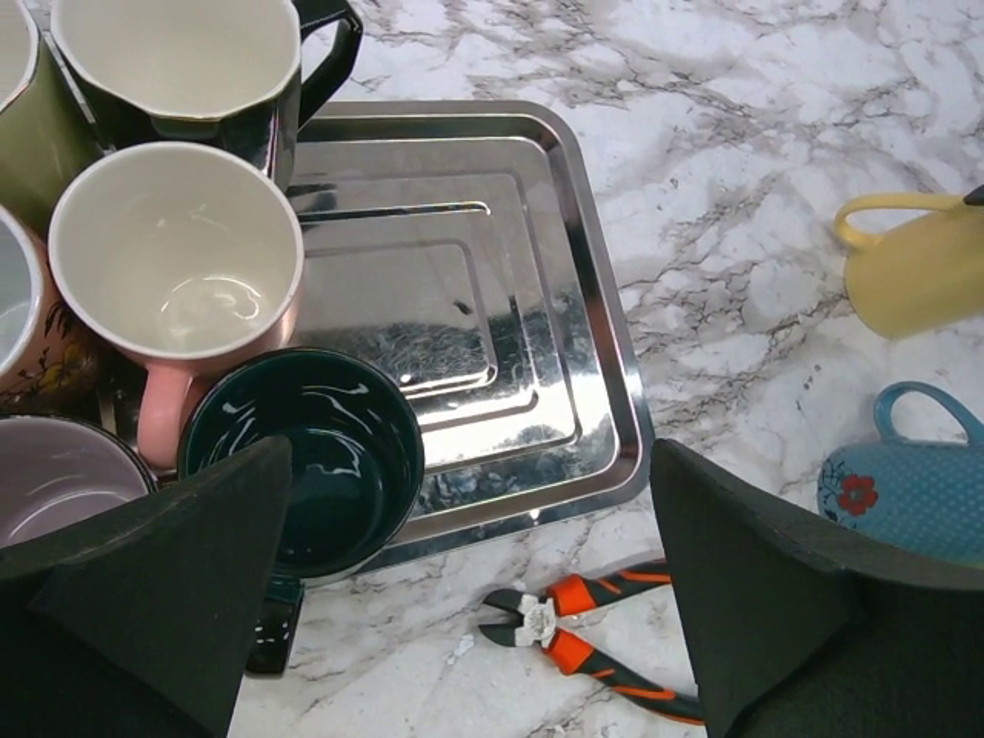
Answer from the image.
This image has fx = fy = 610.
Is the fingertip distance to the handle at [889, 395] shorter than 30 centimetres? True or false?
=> false
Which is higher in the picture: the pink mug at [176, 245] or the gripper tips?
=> In the picture, the pink mug at [176, 245] appears higher than the gripper tips.
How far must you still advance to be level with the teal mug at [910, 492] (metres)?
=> The teal mug at [910, 492] is 0.090 metres ahead.
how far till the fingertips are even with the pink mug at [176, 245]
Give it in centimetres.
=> About 13.3 centimetres along the axis.
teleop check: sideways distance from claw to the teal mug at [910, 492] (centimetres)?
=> Should be 24.9 centimetres to the right.
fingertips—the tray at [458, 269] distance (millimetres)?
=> Something like 224 millimetres.
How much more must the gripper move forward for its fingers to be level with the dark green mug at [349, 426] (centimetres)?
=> Around 8.9 centimetres forward.
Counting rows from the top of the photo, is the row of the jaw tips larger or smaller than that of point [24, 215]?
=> The row number is larger for the jaw tips.
